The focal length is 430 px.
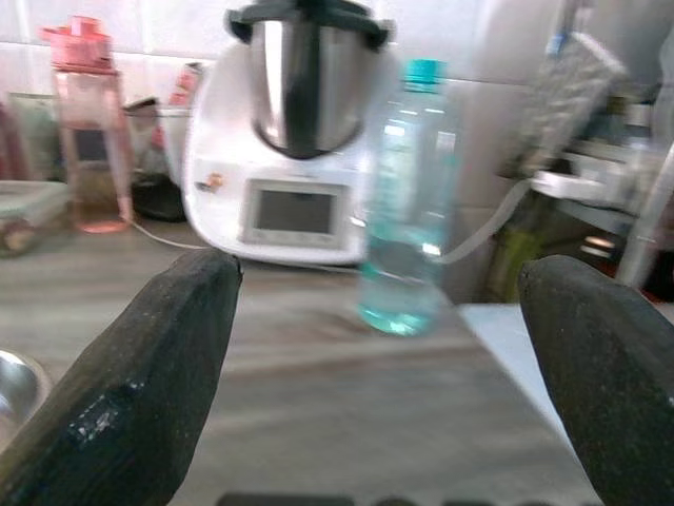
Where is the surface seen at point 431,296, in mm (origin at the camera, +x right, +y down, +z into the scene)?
(84, 45, 379)

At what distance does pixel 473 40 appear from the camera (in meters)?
0.763

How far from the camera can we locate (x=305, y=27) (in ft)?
1.533

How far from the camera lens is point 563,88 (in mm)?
611

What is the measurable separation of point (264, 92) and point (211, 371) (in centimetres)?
50.0

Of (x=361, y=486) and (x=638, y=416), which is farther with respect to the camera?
(x=361, y=486)

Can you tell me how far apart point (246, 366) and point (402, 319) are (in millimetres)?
140

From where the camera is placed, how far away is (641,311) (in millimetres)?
70

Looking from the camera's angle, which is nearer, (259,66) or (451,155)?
(451,155)

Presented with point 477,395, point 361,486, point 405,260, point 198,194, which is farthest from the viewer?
point 198,194

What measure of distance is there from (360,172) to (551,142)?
295 mm

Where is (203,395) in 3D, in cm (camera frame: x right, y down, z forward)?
(-2.4, 2.7, 7.8)

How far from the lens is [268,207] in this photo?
1.660ft

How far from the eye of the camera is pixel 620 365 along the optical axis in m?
0.066

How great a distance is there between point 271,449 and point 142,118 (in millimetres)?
559

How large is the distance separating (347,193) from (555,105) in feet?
1.142

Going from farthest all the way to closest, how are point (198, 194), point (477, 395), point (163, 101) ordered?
point (163, 101) > point (198, 194) > point (477, 395)

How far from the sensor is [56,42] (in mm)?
519

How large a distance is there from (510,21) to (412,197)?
0.605m

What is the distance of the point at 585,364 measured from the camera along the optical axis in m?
0.075

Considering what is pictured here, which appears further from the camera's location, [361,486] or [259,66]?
[259,66]

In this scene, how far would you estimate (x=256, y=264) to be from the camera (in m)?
0.512

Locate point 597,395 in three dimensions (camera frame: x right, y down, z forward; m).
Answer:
(0.044, 0.025, 0.071)
